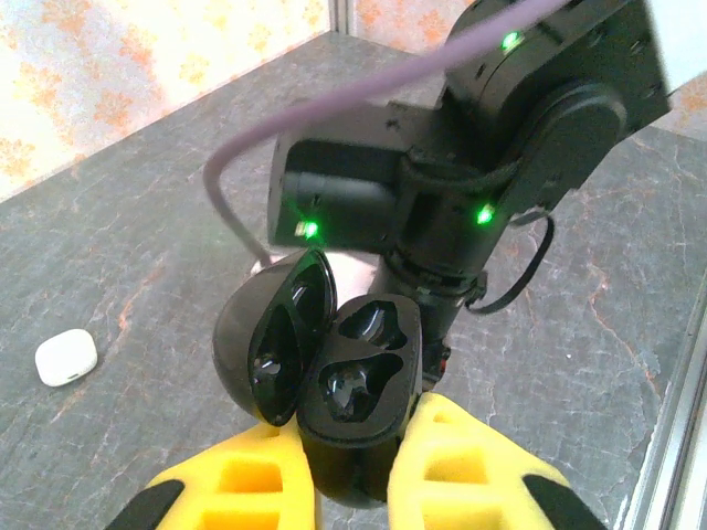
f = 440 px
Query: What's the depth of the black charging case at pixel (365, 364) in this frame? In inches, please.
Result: Approximately 3.5 inches.
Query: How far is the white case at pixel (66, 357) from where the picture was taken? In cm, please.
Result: I'd estimate 36.7 centimeters.
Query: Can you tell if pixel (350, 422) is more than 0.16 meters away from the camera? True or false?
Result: false
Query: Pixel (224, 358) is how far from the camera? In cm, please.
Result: That's 7.6 centimeters.
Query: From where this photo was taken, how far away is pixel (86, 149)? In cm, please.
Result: That's 59.7 centimeters.
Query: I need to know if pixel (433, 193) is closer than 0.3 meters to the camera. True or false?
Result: true
